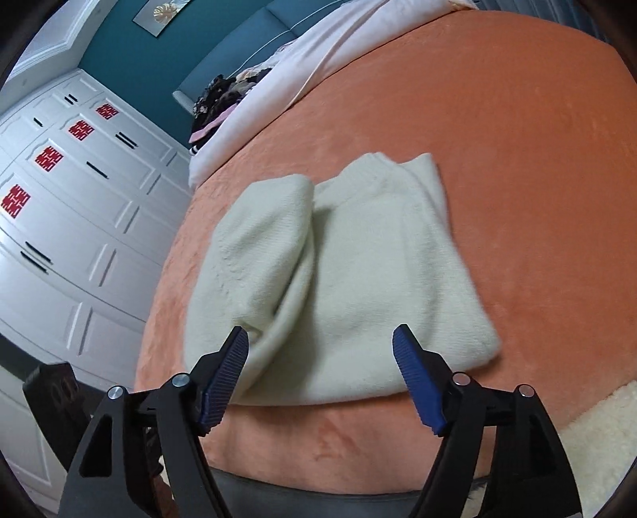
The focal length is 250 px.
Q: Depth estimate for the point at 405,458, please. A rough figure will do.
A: ~12 centimetres
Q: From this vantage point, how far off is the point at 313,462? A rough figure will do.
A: ~15 centimetres
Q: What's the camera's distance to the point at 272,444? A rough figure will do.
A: ~18 centimetres
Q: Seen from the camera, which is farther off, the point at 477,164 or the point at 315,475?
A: The point at 477,164
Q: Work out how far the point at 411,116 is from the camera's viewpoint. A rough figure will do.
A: ~28 centimetres
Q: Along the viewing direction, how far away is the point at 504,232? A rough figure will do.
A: ~15 centimetres
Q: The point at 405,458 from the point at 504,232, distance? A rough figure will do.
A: ~18 centimetres
